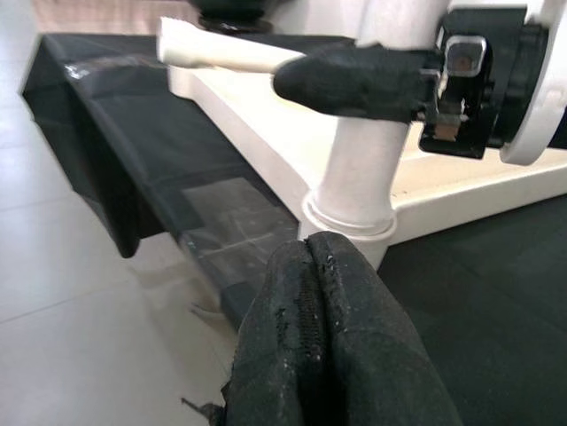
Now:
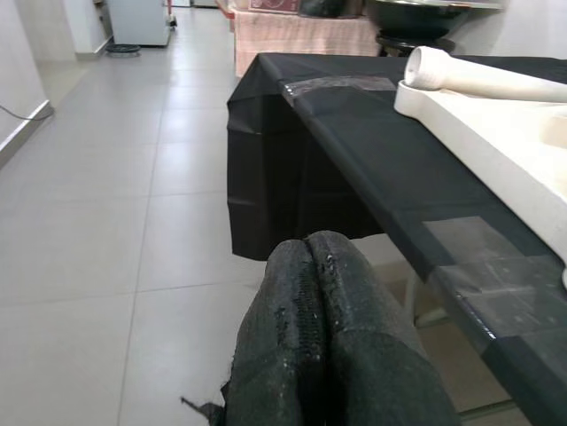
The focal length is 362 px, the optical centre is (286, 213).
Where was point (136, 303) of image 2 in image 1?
out of view
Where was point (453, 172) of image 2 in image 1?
[211, 147]
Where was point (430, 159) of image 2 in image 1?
[191, 136]
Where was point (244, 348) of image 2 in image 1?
on the gripper
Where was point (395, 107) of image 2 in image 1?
[169, 88]
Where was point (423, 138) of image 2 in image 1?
[193, 116]
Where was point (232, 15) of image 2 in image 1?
out of view
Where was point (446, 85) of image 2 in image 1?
[210, 62]
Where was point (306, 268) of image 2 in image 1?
on the gripper
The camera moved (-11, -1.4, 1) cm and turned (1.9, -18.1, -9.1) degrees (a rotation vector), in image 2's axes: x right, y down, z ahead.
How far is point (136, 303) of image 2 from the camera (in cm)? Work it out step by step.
Match in image 1: out of view, so can't triangulate
Depth ≈ 102.1 cm
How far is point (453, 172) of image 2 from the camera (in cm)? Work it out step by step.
Match in image 1: (211, 147)
Lens distortion: small
With the camera's turn undone = (211, 147) rotated by (-1.9, 18.1, 9.1) degrees = (336, 158)
Parallax in x = 336 − 453 = -117 px
Pixels from centre = 336 − 286 = 50 px
Depth = (focal length × move right − pixels from centre × move ahead) / parallax = (362 × (-11) − 50 × 1) / (-117) = (-3982 − 50) / (-117) = -4032 / (-117) = 34.5 cm
